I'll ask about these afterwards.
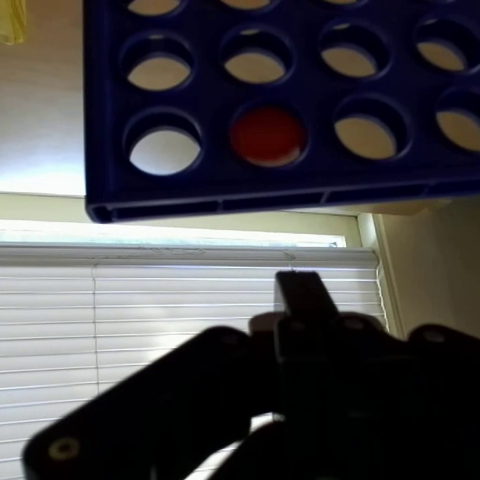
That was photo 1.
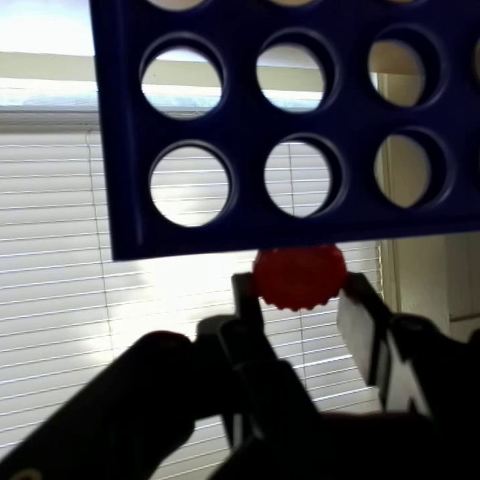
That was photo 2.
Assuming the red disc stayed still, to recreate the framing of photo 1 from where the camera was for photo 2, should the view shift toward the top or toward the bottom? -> Toward the bottom
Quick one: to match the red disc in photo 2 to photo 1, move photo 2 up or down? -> Up
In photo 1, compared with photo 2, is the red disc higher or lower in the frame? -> Higher
